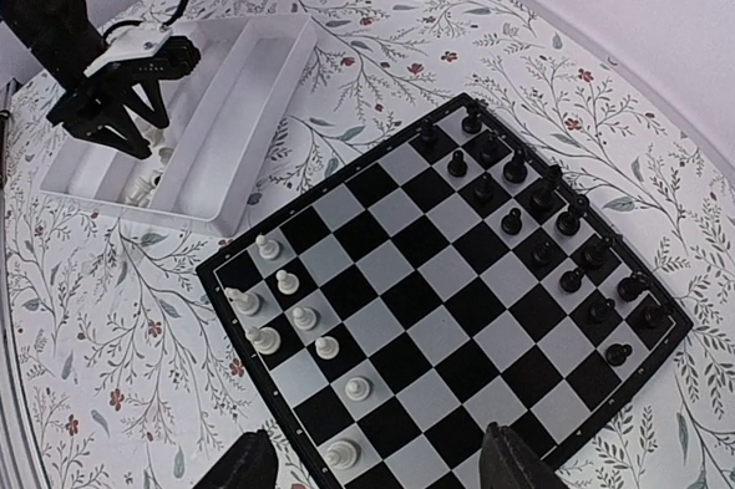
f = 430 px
**What is the forward (approach-axis) distance from the jaw tips to the board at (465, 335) (centimetres)? Leave out the unit.**
15.8

**Fingertips: closer than 59 cm to the black chessmen at (568, 223)? (yes/no)**
Yes.

**Please give the three-axis offset from the jaws to the white compartmented tray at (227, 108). In centimetres, please. Leave out the unit. Use signs: + is right and up and forward.**
[-15.0, 2.8, 37.6]

**Figure out the distance from the fingertips to the white pawn at (288, 283). In centimetres, please. Leave out the unit.**
21.8

